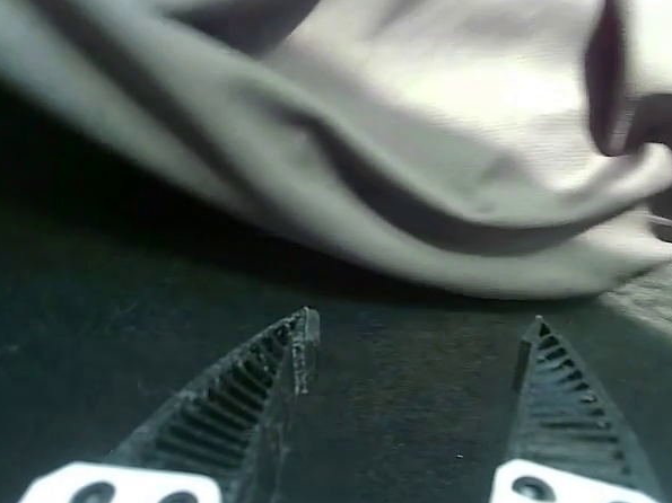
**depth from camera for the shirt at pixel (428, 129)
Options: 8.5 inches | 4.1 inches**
8.5 inches

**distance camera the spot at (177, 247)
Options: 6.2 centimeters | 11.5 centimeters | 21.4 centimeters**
21.4 centimeters

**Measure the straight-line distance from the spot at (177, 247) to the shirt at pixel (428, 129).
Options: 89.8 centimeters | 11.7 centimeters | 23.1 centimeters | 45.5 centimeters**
11.7 centimeters

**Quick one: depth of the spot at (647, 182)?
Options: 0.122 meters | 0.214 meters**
0.214 meters

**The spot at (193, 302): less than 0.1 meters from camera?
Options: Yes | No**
No

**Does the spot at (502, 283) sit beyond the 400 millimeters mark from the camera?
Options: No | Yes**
No

